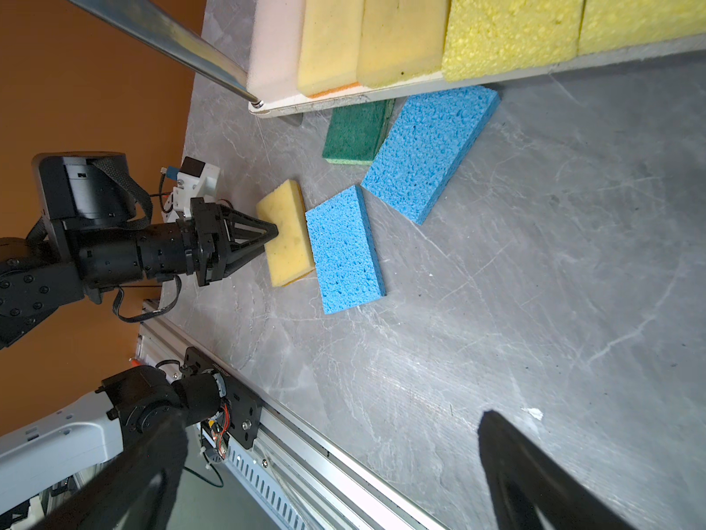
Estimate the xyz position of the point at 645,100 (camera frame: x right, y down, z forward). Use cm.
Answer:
(20.2, -10.7, 21.9)

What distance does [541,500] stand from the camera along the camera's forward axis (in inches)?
2.82

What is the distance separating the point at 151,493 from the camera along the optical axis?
0.253 feet

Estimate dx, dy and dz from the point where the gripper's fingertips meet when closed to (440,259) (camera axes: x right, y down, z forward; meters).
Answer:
(0.090, -0.053, 0.194)

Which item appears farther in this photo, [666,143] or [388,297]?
[388,297]

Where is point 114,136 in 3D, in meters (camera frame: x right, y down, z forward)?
(-0.451, -0.226, 0.520)

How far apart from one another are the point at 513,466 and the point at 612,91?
0.268m

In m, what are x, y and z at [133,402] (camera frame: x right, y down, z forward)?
(-0.261, 0.152, 0.338)

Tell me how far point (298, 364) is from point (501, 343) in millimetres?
234

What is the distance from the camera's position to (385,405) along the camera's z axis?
31.3 cm

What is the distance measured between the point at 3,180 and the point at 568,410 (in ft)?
2.507

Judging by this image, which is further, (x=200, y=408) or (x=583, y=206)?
(x=200, y=408)

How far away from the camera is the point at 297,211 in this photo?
0.367m

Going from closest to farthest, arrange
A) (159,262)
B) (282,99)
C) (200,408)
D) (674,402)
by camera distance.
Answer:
(674,402) → (159,262) → (282,99) → (200,408)

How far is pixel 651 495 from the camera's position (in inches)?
8.37

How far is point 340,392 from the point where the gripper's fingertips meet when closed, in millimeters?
264

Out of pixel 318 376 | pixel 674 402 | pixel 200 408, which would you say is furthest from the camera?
pixel 200 408

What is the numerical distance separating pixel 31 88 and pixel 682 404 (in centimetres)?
81.9

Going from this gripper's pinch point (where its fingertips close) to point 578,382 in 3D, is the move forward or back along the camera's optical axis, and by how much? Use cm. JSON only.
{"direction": "forward", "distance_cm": 13.8}

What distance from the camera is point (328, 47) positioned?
0.262 meters

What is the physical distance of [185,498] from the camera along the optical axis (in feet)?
1.638

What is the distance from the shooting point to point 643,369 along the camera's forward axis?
216mm

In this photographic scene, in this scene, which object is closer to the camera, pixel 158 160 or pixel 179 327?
pixel 179 327

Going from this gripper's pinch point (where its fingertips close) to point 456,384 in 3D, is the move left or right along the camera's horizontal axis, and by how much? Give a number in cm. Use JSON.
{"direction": "right", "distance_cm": 10.0}

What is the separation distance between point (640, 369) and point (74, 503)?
29.7 centimetres

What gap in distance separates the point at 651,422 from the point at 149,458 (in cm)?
28.8

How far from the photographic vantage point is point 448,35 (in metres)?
0.210
